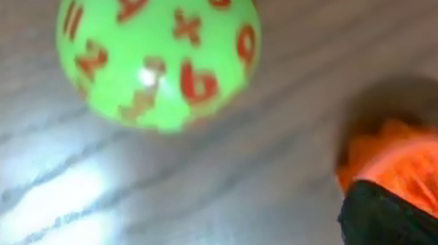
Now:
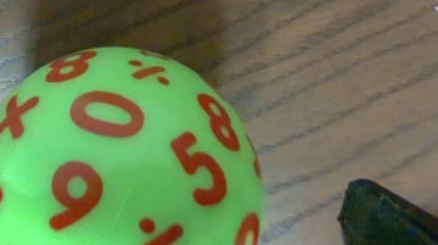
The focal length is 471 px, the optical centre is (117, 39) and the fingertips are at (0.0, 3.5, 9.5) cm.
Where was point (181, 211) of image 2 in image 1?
[200, 9]
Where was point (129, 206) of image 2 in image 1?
[166, 4]
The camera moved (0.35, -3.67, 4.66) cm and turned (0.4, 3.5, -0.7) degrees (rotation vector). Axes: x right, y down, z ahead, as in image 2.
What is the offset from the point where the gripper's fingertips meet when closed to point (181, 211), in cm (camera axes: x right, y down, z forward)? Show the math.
In image 1: (200, 9)
Lens distortion: small
Without the rotation = (200, 9) rotated by (-0.4, -3.5, 0.7) degrees = (171, 13)
Disparity in y = 13 - 211 = -198 px
Pixels from centre = 13 - 39 = -26 px
Depth = (focal length * move down - pixels from centre * move ahead) / disparity = (471 * (-3.67) - (-26) * 4.66) / (-198) = (-1728.57 - (-121.16)) / (-198) = -1607.41 / (-198) = 8.1 cm
Right of the camera = (x - centre x) * depth / focal length = (181 - 117) * 8.1 / 471 = 1.1 cm
Down from the camera = (y - centre y) * depth / focal length = (211 - 39) * 8.1 / 471 = 3.0 cm
From the fingertips = (right, down, depth) - fingertips = (1.1, 3.0, 8.1) - (0.0, 3.5, 9.5) = (1.1, -0.5, -1.4) cm
Between the fingers? maybe
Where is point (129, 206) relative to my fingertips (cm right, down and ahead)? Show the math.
In image 1: (166, 4)
Lens distortion: small
Without the rotation = (166, 4) rotated by (-0.4, -3.5, 0.7) degrees = (137, 8)
Disparity in y = 8 - 206 = -198 px
Pixels from centre = 8 - 39 = -31 px
Depth = (focal length * move down - pixels from centre * move ahead) / disparity = (471 * (-3.67) - (-31) * 4.66) / (-198) = (-1728.57 - (-144.46)) / (-198) = -1584.11 / (-198) = 8.0 cm
Right of the camera = (x - centre x) * depth / focal length = (129 - 117) * 8.0 / 471 = 0.2 cm
Down from the camera = (y - centre y) * depth / focal length = (206 - 39) * 8.0 / 471 = 2.8 cm
From the fingertips = (right, down, depth) - fingertips = (0.2, 2.8, 8.0) - (0.0, 3.5, 9.5) = (0.2, -0.7, -1.5) cm
Between the fingers? maybe
